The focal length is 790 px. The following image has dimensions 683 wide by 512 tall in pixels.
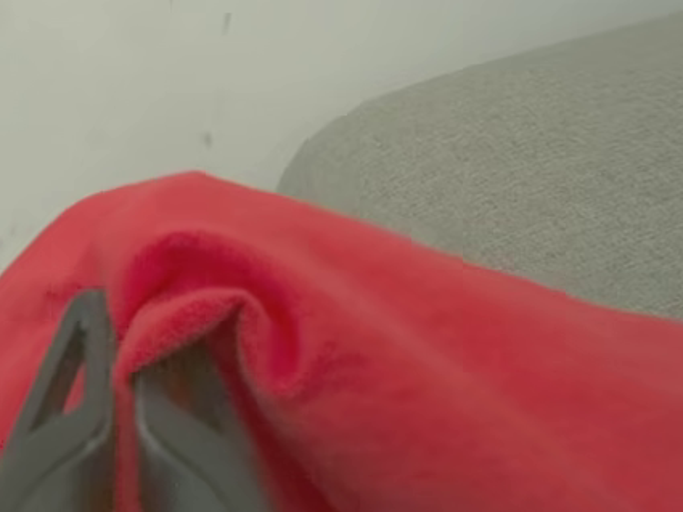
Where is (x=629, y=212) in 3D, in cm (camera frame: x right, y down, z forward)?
(11.0, -1.7, 34.1)

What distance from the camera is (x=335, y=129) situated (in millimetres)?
477

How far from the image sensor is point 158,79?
1.868 feet

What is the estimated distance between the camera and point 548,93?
42.8cm

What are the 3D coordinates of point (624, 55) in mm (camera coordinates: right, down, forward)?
(142, -104, 449)

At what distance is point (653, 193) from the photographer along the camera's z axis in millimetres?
347

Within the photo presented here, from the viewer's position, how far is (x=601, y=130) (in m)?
0.389

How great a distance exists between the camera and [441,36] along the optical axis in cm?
60.0

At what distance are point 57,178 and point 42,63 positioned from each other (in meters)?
0.096

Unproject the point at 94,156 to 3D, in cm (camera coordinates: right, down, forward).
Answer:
(-19.2, -8.0, 59.1)

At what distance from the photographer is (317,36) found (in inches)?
22.83

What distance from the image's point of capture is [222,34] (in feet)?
1.843

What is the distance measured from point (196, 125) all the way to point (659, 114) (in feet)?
1.070

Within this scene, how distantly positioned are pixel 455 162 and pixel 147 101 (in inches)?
10.88

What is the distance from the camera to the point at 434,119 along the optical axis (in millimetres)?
437
